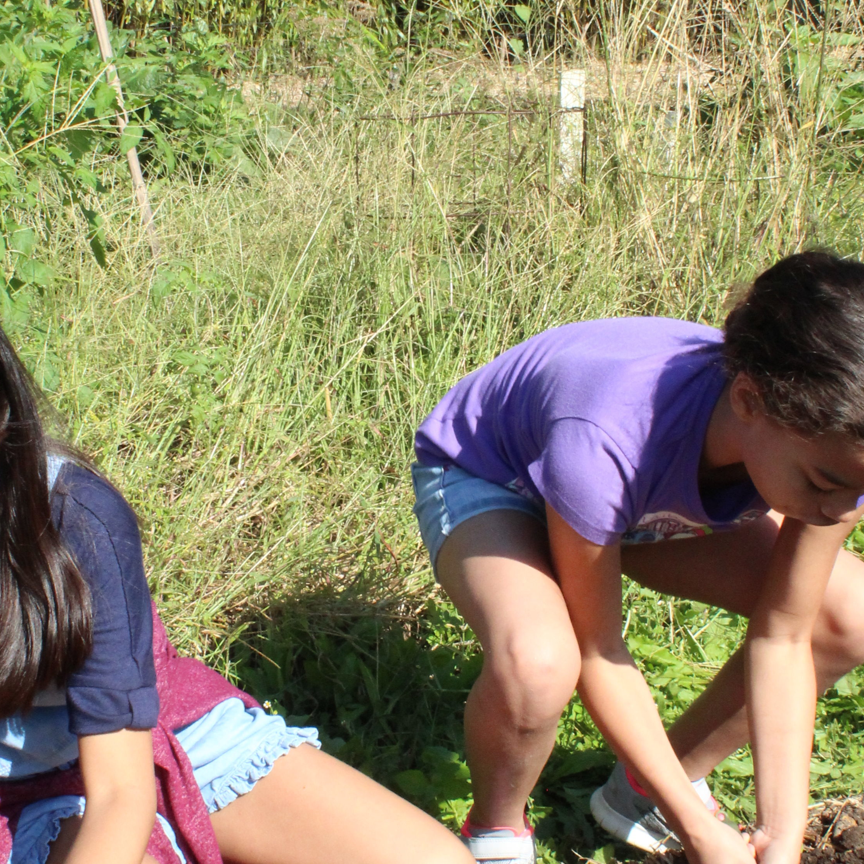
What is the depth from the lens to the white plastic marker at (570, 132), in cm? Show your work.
Edges: (572, 69), (571, 182)
Actual size across the line of sight: about 34.9 cm
Size in pixels = sqrt((572 - 571)^2 + (182 - 69)^2) = 113 px
Focal length: about 1450 px
Distance from the camera = focal length * actual size / size in pixels = 1450 * 34.9 / 113 = 447.8 cm
